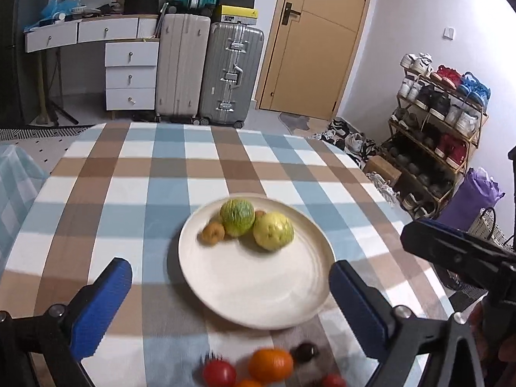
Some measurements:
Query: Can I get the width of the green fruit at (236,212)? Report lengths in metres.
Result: 0.047m
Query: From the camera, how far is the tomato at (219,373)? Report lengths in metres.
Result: 0.177m
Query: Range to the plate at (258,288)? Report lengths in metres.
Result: 0.276m
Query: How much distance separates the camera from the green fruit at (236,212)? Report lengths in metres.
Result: 0.328m
